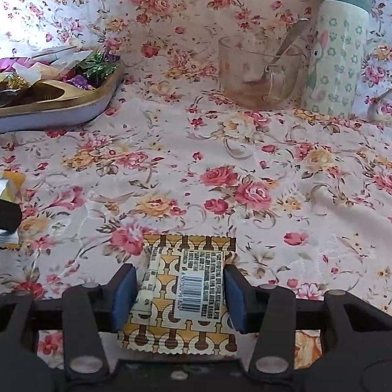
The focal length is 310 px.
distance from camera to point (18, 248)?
About 17.9 cm

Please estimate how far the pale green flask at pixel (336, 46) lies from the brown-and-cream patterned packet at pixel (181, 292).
About 31.9 cm

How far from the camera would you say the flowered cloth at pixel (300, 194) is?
About 22.7 cm

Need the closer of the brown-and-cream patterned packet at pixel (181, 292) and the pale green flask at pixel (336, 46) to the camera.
The brown-and-cream patterned packet

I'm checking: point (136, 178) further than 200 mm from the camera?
Yes

